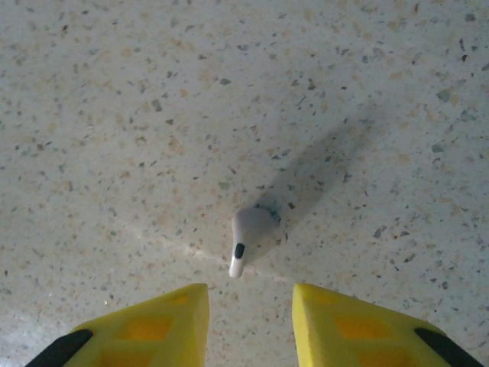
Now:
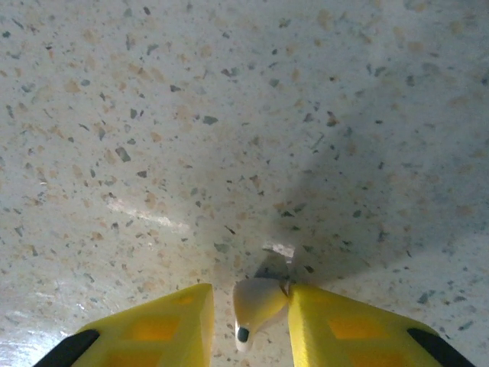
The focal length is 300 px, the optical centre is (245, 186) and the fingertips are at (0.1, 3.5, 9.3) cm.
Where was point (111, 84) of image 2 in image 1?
[156, 52]
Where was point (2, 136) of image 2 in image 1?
[65, 88]
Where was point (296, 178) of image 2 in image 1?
[284, 129]
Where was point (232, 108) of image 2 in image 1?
[242, 74]
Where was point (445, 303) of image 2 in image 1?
[394, 238]
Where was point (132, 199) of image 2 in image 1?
[159, 143]
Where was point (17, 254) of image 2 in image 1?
[56, 189]
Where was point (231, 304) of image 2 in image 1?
[227, 237]
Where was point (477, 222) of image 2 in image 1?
[413, 168]
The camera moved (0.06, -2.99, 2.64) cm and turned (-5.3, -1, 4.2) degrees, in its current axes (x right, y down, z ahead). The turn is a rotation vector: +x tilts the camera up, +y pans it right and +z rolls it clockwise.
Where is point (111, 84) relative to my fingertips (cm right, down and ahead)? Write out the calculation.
Match in image 1: (156, 52)
Lens distortion: small
With the camera's turn undone = (156, 52) rotated by (5.3, 1, -4.2) degrees = (147, 25)
Disparity in y = 25 - 84 = -59 px
Pixels from centre = 25 - 186 = -161 px
Depth = (focal length * move down - pixels from centre * move ahead) / disparity = (300 * (-2.99) - (-161) * 2.64) / (-59) = (-897 - (-425.04)) / (-59) = -471.96 / (-59) = 8.0 cm
Right of the camera = (x - centre x) * depth / focal length = (111 - 245) * 8.0 / 300 = -3.6 cm
Down from the camera = (y - centre y) * depth / focal length = (84 - 186) * 8.0 / 300 = -2.7 cm
Offset = (right, down, depth) - fingertips = (-3.6, -2.7, 8.0) - (0.1, 3.5, 9.3) = (-3.7, -6.2, -1.3) cm
Between the fingers? no
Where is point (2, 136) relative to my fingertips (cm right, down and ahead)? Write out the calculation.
Match in image 1: (65, 88)
Lens distortion: small
With the camera's turn undone = (65, 88) rotated by (5.3, 1, -4.2) degrees = (58, 71)
Disparity in y = 71 - 136 = -65 px
Pixels from centre = 71 - 186 = -115 px
Depth = (focal length * move down - pixels from centre * move ahead) / disparity = (300 * (-2.99) - (-115) * 2.64) / (-65) = (-897 - (-303.6)) / (-65) = -593.4 / (-65) = 9.1 cm
Right of the camera = (x - centre x) * depth / focal length = (2 - 245) * 9.1 / 300 = -7.4 cm
Down from the camera = (y - centre y) * depth / focal length = (136 - 186) * 9.1 / 300 = -1.5 cm
Offset = (right, down, depth) - fingertips = (-7.4, -1.5, 9.1) - (0.1, 3.5, 9.3) = (-7.5, -5.0, -0.2) cm
Between the fingers? no
